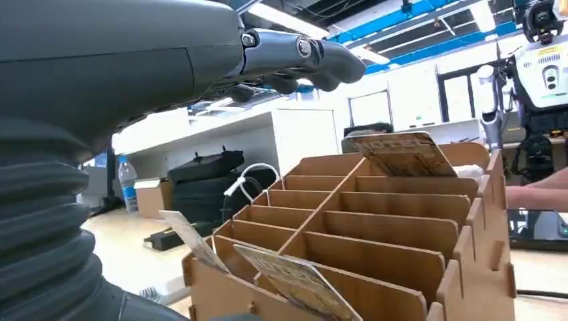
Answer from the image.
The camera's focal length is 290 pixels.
**Measure how far the point at x=452, y=138 and the point at x=461, y=202 are from each other. Answer in m.**
Just about 2.431m.

**How far does the camera sit from the point at x=461, y=202? Answer in m.**
That's 0.153m.

**For the point at x=452, y=138 and the point at x=432, y=261, whose distance to the camera is larger?**
That would be the point at x=452, y=138.

**Could you estimate how far the point at x=496, y=66 is from the camera? Answer in m.**
I'd estimate 1.618m.

